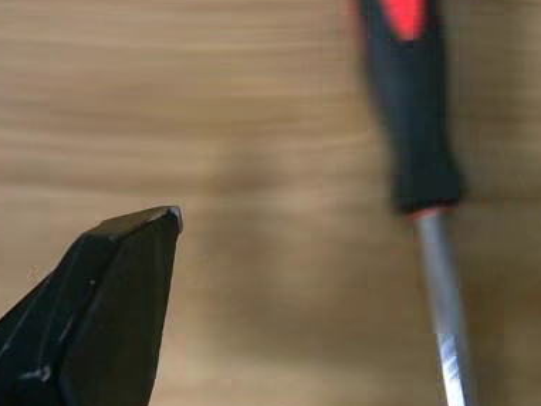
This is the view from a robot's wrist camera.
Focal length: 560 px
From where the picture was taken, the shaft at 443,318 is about 126 millimeters away.
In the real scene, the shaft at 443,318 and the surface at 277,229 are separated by 48 millimeters, point to point.
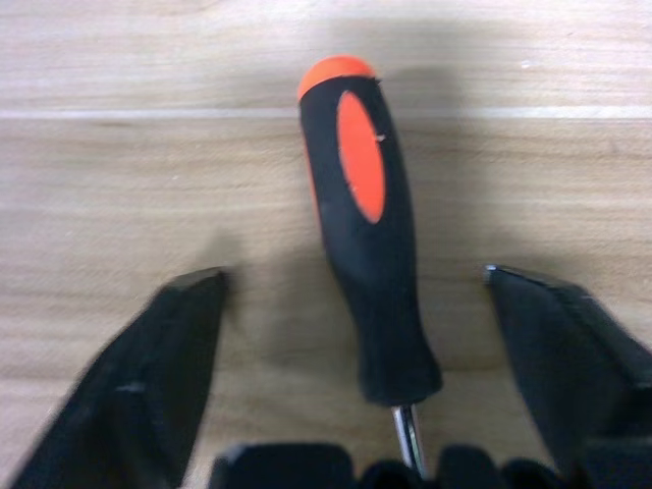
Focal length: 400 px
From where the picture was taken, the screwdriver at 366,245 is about 96 millimeters away.
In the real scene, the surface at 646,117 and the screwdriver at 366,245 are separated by 99 millimeters, point to point.
